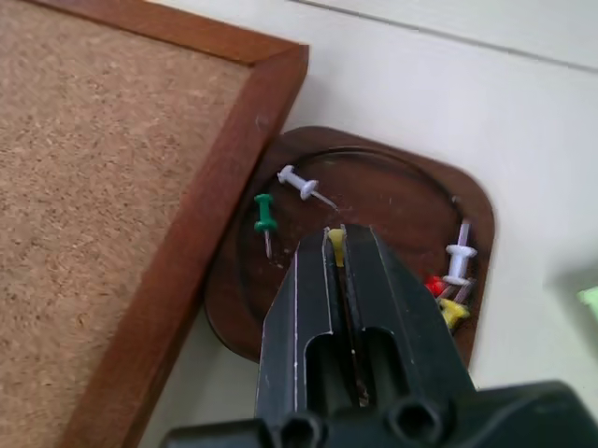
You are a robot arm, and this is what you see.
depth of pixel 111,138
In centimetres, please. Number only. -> 13.1
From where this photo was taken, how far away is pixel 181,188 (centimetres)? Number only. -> 12.7
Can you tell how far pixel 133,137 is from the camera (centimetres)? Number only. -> 13.2
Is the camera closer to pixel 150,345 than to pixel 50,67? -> yes
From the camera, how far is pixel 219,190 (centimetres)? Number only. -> 12.7
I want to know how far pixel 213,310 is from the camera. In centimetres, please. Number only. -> 11.6
